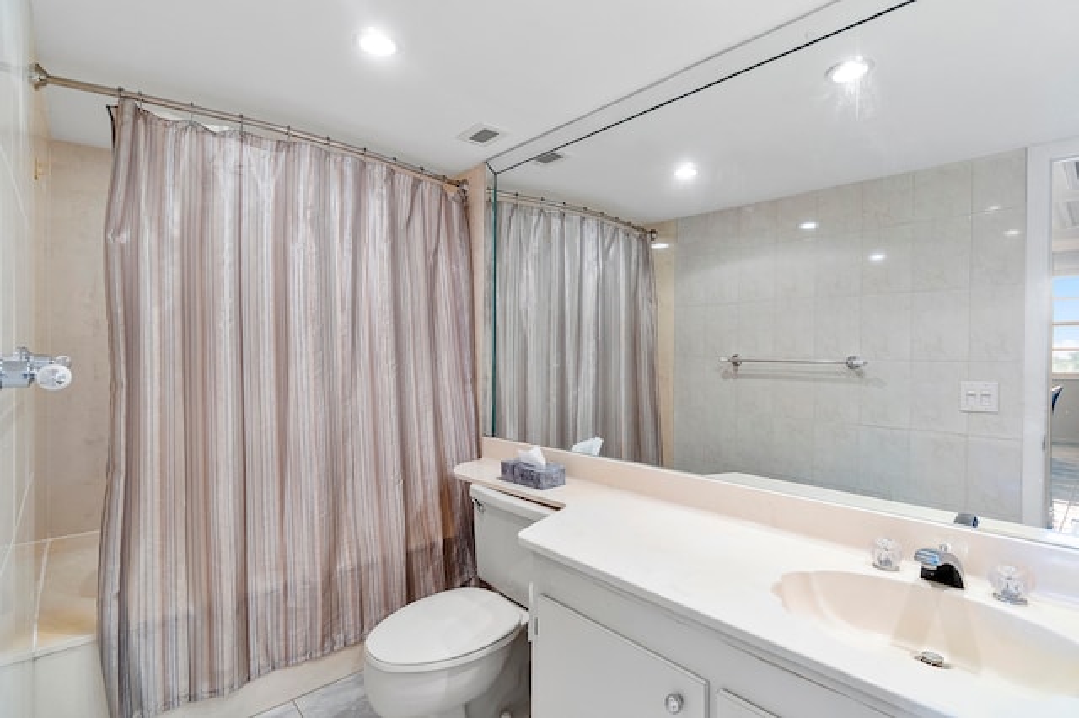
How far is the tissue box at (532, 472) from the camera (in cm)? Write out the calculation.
Edge pixels: (500, 471), (565, 478)
Actual size ~ 25.2 cm
Apparent size = sqrt((565 - 500)**2 + (478 - 471)**2) = 65 px
Focal length ~ 490 px
Depth = focal length * actual size / apparent size = 490 * 25.2 / 65 = 190.0 cm
